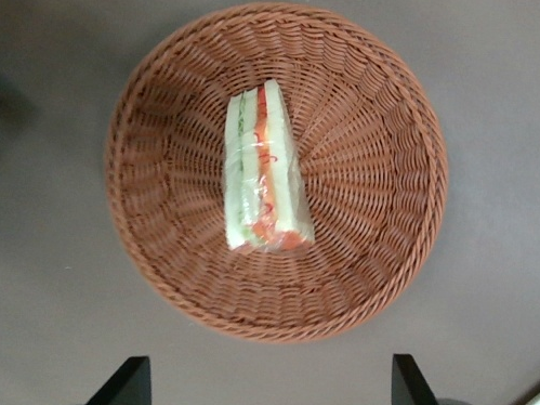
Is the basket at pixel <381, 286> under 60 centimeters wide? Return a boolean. True
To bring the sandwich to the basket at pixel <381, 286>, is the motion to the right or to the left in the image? right
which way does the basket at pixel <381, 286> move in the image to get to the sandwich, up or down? up
